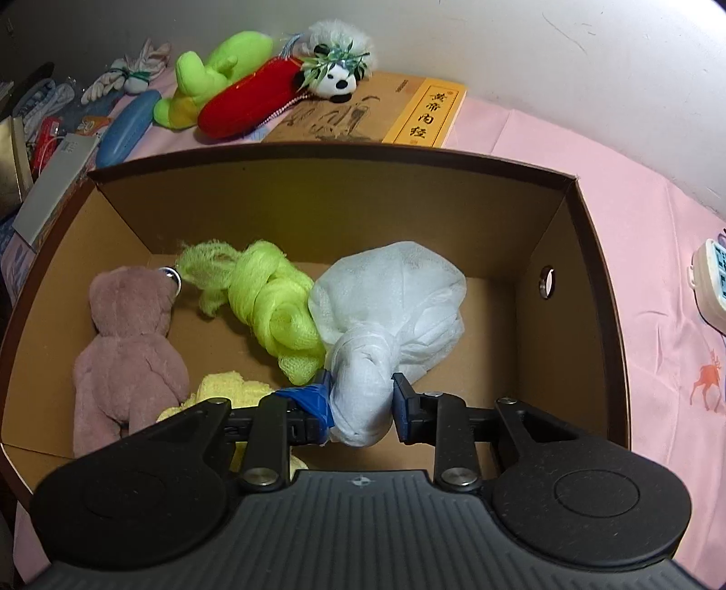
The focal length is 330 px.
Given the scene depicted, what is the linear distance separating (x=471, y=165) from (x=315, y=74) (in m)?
0.268

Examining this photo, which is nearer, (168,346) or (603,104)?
(168,346)

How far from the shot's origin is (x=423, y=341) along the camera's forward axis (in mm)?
148

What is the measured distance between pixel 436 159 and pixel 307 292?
10.5 cm

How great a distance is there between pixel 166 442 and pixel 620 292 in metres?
0.318

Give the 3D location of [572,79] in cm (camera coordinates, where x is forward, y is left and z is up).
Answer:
(28.0, -24.6, 25.3)

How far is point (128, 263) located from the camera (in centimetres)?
23.9

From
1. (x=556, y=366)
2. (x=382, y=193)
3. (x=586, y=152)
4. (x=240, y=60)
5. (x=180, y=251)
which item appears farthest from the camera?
(x=240, y=60)

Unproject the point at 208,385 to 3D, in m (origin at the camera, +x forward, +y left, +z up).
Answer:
(0.164, 0.083, -0.048)

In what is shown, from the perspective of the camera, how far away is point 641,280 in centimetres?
23.4

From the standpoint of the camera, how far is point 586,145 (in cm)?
31.8

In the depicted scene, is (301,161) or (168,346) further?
(168,346)

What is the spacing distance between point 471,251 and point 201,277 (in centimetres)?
17.8

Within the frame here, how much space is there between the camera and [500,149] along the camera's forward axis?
316 millimetres

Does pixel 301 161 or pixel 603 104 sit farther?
pixel 603 104

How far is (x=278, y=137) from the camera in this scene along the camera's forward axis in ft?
1.073

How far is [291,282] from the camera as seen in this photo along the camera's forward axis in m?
0.200

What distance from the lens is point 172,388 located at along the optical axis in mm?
188

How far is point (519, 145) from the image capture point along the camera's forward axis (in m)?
0.319

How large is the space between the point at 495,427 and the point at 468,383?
136 mm

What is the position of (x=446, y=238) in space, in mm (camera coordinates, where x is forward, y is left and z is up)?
(211, -53, 36)

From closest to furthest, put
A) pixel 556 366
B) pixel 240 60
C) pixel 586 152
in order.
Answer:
pixel 556 366 < pixel 586 152 < pixel 240 60

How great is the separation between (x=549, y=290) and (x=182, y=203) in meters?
0.244
